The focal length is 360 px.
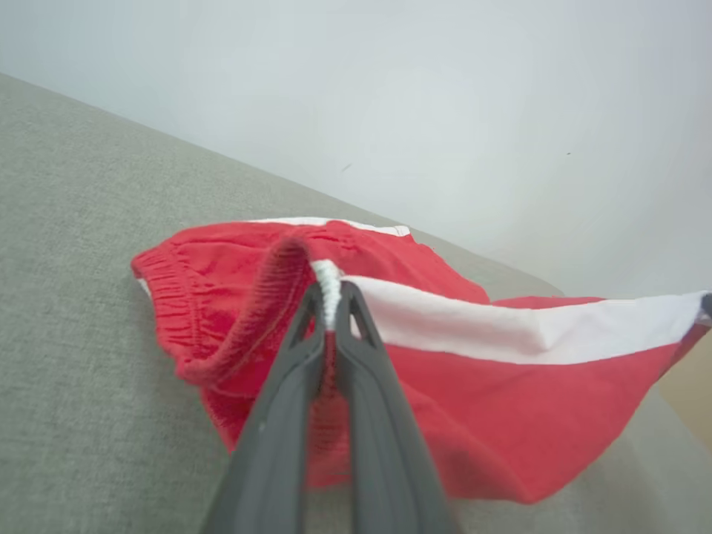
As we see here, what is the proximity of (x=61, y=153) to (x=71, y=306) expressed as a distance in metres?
0.156

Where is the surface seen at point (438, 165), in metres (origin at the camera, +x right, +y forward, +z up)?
(0.156, 0.705, 0.191)

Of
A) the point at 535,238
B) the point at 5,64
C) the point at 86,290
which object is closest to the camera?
the point at 86,290

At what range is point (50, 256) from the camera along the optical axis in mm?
184

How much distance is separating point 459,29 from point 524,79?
15.4cm

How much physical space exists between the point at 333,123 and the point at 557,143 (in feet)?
1.465

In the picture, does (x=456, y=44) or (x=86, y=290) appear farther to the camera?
(x=456, y=44)

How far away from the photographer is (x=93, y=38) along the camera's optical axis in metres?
0.470

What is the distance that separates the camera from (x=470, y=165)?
72.4cm

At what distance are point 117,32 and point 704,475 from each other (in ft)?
3.097

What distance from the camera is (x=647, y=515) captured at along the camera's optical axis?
304 mm

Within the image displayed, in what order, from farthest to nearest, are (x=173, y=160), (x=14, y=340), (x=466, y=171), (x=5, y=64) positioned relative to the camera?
(x=466, y=171) > (x=5, y=64) > (x=173, y=160) > (x=14, y=340)

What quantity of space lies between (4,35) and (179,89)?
230 mm

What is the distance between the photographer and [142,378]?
0.164 m

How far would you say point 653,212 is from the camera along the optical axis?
91.9 cm

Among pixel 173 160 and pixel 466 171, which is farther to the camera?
pixel 466 171

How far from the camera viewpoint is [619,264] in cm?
100.5

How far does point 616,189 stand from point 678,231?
0.308 m

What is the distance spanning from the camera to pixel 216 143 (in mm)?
588

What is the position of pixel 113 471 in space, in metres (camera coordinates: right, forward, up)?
(-0.098, 0.133, -0.083)

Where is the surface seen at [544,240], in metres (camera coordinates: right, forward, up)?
(0.440, 0.882, 0.060)

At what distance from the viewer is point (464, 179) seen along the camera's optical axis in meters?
0.738

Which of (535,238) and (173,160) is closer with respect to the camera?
(173,160)
